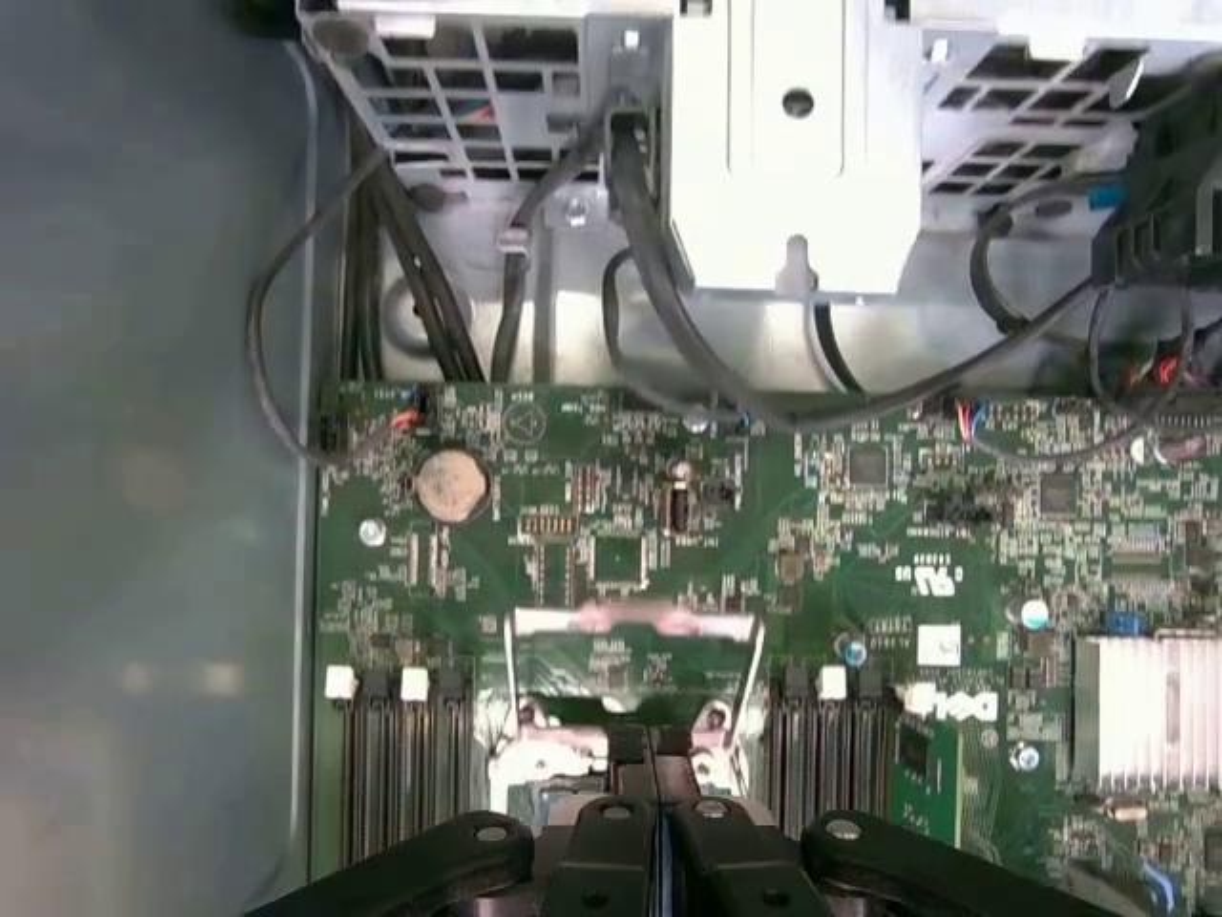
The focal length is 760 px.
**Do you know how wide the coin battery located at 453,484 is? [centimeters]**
2.2 cm.

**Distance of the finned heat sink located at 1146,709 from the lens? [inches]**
8.5 in.

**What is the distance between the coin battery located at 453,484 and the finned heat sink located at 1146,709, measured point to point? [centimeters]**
20.9 cm.

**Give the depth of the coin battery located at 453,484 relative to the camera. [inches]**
8.5 in.

